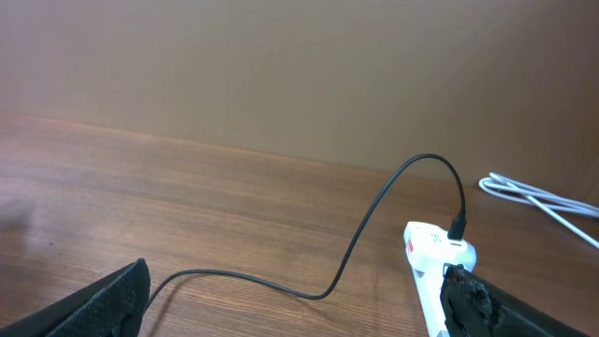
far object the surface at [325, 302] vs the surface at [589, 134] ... surface at [589, 134]
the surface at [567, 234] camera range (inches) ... 19.1
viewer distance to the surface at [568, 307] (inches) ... 13.6
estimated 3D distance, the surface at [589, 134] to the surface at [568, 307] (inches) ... 14.4
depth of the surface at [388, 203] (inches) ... 19.9
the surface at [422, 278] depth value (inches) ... 13.1
